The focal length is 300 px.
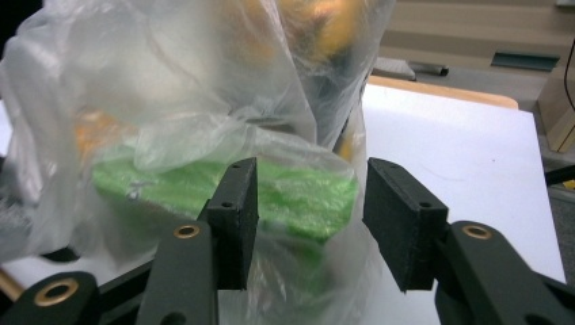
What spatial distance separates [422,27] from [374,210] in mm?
1509

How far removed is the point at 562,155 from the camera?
132.2 cm

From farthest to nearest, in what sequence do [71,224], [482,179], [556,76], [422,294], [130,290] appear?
1. [556,76]
2. [482,179]
3. [422,294]
4. [71,224]
5. [130,290]

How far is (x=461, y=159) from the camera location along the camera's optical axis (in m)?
0.341

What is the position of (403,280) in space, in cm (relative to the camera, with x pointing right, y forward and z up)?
(3.0, 7.6, -3.1)

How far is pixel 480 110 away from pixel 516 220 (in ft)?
0.717

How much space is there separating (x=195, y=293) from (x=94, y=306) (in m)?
0.020

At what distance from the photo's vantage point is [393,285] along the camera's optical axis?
8.83 inches

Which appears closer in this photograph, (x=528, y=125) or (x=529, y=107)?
(x=528, y=125)

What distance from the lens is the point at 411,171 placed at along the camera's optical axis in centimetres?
32.7

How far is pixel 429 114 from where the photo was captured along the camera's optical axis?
424mm

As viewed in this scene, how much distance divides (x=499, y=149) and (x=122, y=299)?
16.26 inches

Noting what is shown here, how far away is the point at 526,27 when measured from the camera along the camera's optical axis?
1147 millimetres

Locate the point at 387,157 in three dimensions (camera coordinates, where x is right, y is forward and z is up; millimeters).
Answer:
(118, 347, 5)

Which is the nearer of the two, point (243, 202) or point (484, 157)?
point (243, 202)

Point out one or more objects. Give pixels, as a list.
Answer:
- green packet (299, 194)

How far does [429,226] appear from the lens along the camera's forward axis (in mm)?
70

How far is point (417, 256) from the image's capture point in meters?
0.073
